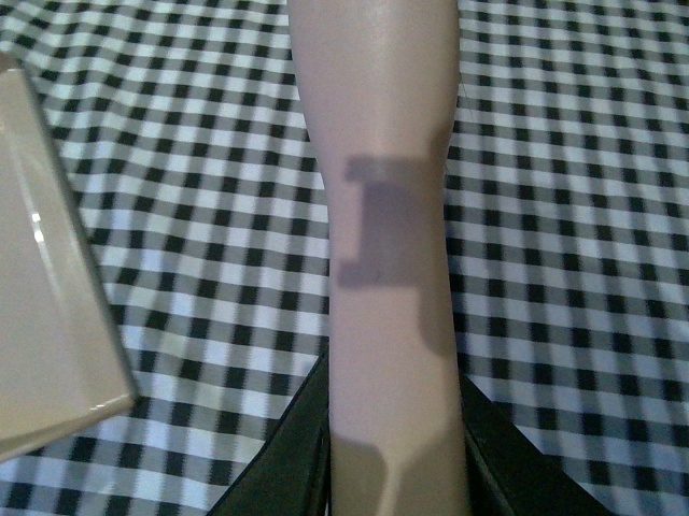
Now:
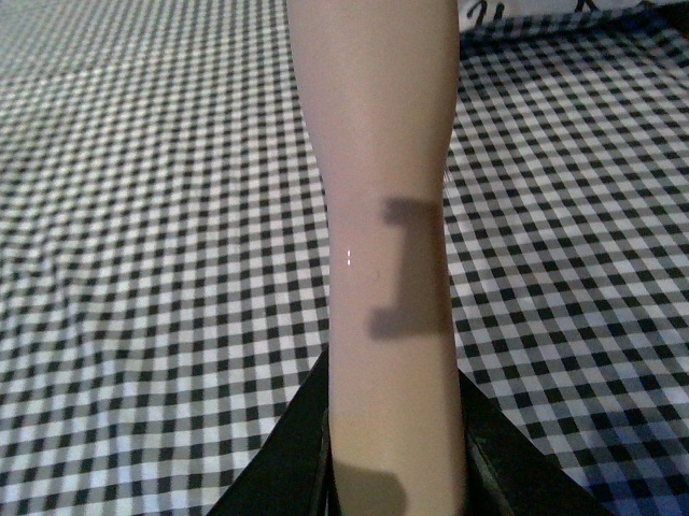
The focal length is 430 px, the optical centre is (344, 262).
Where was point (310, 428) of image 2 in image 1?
on the gripper
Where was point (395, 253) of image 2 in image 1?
moved
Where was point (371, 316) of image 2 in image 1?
moved
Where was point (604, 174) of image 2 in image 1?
out of view
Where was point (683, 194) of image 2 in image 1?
out of view
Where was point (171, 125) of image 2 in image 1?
out of view
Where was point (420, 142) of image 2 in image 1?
moved
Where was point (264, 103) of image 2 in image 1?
out of view
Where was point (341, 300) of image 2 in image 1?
moved
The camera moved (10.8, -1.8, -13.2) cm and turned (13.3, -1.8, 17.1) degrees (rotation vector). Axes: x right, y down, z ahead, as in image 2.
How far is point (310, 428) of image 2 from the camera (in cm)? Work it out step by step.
Match in image 1: it moves with the camera, so can't triangulate
Estimated depth ≈ 7.0 cm
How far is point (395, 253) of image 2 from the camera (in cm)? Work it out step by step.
Match in image 1: it moved, so can't triangulate
Estimated depth ≈ 7.8 cm
